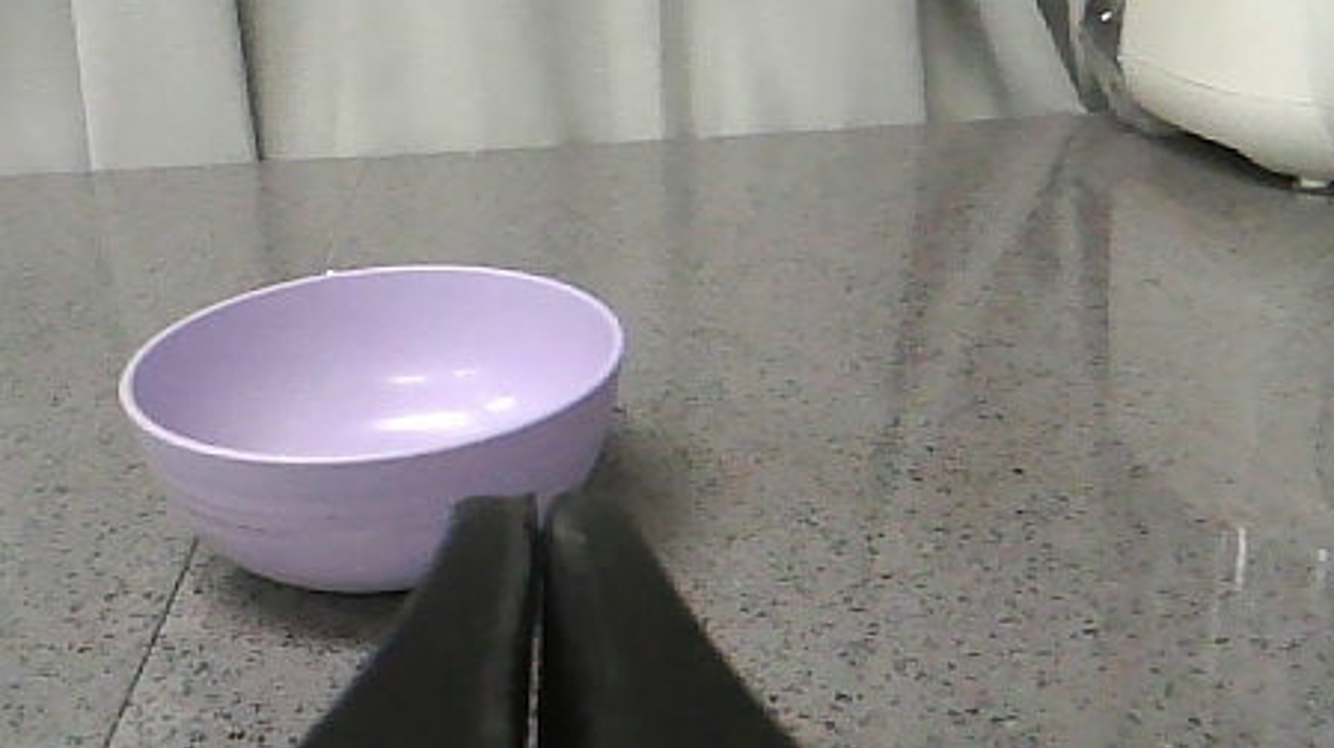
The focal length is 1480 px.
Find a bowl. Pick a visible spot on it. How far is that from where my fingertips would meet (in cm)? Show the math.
Where the fingertips would meet: at (543, 603), depth ≈ 12.0 cm
Bowl: at (325, 414), depth ≈ 44.4 cm
Ahead = object depth - fingertip depth = 44.4 - 12.0 = 32.4 cm
Right of the fingertips ≈ -6.5 cm
Down from the fingertips ≈ 2.4 cm
Straight-line distance = sqrt(ahead^2 + right^2 + down^2) = sqrt(32.4^2 + (-6.5)^2 + 2.4^2) = 33.1 cm
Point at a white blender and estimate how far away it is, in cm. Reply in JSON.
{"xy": [1308, 28], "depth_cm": 63.2}
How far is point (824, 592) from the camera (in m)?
0.38
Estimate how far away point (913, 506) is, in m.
0.42
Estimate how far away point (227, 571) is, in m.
0.41
